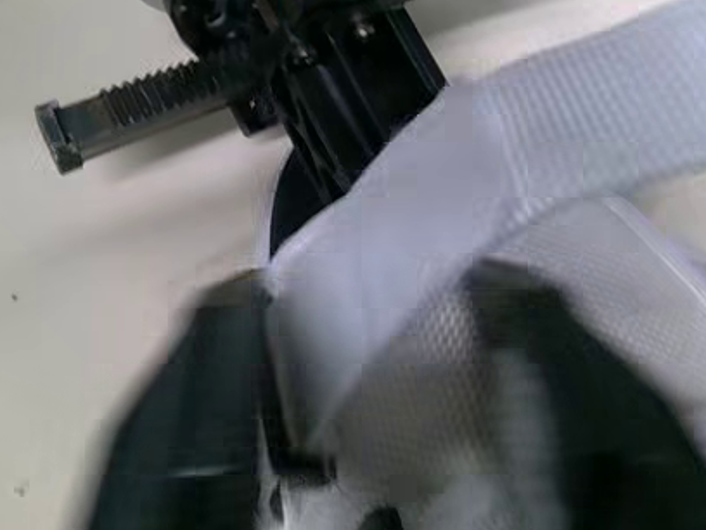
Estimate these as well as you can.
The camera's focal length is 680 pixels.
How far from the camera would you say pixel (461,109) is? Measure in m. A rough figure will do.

Around 0.08 metres.

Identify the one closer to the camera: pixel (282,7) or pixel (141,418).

Pixel (141,418).

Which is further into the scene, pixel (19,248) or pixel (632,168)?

Pixel (19,248).

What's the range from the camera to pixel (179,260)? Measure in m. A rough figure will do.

Around 0.16 metres.

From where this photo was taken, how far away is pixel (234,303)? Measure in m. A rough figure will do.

Around 0.09 metres.

